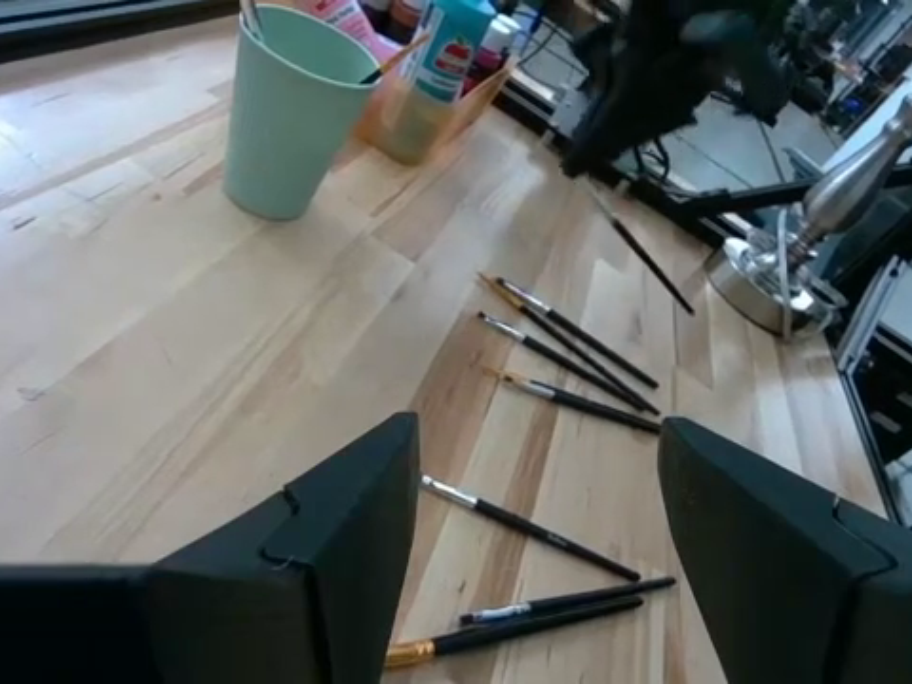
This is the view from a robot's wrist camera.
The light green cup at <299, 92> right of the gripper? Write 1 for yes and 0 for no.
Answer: 0
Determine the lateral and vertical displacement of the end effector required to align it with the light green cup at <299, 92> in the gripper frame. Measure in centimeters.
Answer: Left: 11.1 centimeters, up: 7.2 centimeters.
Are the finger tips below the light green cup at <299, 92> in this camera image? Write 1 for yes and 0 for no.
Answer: 1.
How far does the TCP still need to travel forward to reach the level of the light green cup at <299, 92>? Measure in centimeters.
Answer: Approximately 25.7 centimeters.
